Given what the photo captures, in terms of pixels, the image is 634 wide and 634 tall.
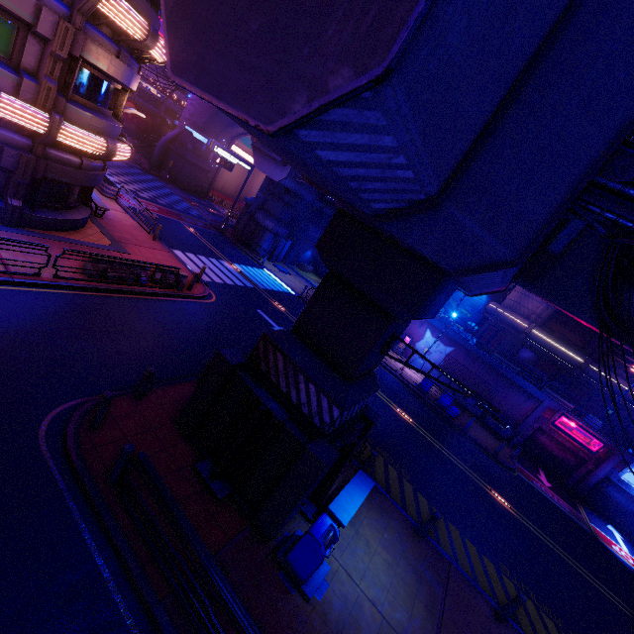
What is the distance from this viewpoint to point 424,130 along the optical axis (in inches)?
131

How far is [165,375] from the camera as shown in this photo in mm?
10750

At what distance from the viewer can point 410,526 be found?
10.8 meters

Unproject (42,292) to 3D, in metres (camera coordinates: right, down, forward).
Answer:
(-9.42, -0.83, 10.86)

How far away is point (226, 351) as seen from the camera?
8.50m

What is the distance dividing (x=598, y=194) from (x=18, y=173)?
17.6 metres

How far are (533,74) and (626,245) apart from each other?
611 cm

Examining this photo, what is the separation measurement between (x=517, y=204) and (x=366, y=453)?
11300 mm

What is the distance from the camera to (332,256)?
750 centimetres

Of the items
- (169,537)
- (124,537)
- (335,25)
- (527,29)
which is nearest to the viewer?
(335,25)

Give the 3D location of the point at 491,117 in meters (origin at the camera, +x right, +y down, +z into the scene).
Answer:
(2.47, -2.82, 4.48)

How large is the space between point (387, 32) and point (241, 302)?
60.6 feet

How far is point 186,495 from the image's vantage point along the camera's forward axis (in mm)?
7461

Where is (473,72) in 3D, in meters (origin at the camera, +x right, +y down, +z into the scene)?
(1.65, -2.58, 3.35)

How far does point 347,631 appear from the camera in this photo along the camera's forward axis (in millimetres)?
6879

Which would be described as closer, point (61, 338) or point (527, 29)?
point (527, 29)

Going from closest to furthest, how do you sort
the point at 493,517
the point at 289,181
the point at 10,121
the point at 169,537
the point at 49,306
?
the point at 169,537
the point at 49,306
the point at 10,121
the point at 493,517
the point at 289,181

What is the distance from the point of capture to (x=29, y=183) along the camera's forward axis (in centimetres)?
1288

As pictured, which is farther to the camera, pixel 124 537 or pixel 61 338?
pixel 61 338

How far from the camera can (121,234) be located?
717 inches

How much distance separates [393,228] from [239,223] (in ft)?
112

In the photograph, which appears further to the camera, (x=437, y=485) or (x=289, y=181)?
(x=289, y=181)

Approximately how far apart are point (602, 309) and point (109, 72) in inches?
721
